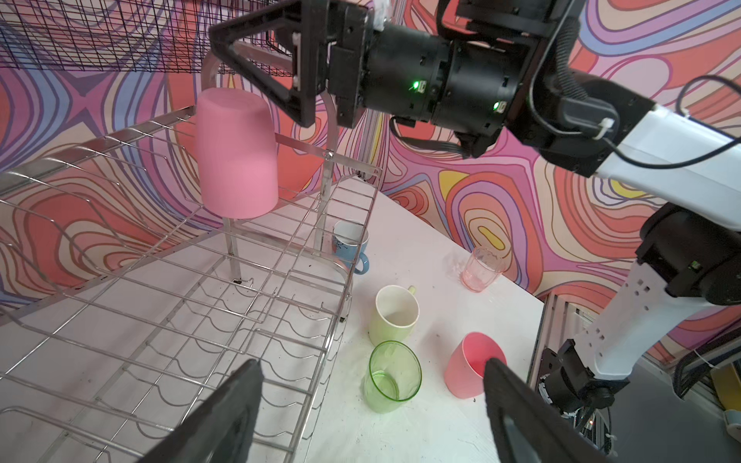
I'm teleoperating. How do I nudge the gripper in its own frame to get to the opaque pink tumbler located at x=235, y=134? (Unit: millimetres) Answer in JSON. Positive means right and up and forward.
Answer:
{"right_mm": -119, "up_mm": 54, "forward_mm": 180}
What is the depth value of the pale green mug located at x=402, y=312? (Unit: millimetres) Answer in JSON.
Answer:
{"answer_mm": 510}
Test item: indicate whether the pale green mug located at x=402, y=312 is located left or right of the gripper. Answer in JSON.
Answer:
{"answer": "right"}
